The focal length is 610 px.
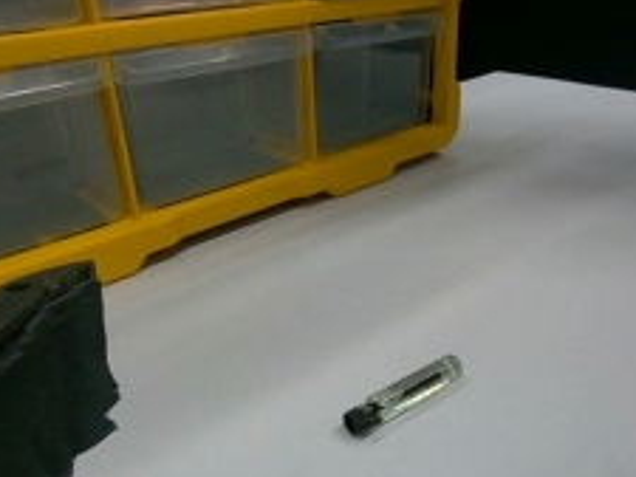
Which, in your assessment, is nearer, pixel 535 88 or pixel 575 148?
pixel 575 148

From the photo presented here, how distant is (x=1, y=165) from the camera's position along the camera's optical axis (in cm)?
27.5

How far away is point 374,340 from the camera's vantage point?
0.839 ft

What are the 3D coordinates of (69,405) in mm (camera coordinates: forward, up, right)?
(87, -24, -35)

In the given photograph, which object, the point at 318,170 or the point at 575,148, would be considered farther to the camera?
the point at 575,148

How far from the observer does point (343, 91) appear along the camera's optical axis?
15.53 inches

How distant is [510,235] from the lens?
34.1 cm

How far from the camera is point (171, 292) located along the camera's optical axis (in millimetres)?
301

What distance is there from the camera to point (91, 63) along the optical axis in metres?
0.28

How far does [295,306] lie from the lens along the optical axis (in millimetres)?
283

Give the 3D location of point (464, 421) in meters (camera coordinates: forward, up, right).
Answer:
(0.209, -0.064, 0.052)

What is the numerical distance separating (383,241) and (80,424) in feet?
0.86

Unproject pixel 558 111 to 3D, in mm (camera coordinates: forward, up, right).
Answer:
(576, 121, 229)

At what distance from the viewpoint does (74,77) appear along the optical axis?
0.28 m

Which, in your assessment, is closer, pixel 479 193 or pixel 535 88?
pixel 479 193

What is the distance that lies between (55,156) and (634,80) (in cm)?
60.1

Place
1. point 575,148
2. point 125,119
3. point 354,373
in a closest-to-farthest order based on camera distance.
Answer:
1. point 354,373
2. point 125,119
3. point 575,148

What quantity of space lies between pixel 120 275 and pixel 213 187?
7.3 centimetres

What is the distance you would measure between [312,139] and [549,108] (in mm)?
309

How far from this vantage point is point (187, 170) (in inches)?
13.33

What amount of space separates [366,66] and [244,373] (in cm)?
23.6

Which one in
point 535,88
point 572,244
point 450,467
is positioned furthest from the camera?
point 535,88

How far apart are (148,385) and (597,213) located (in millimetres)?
276
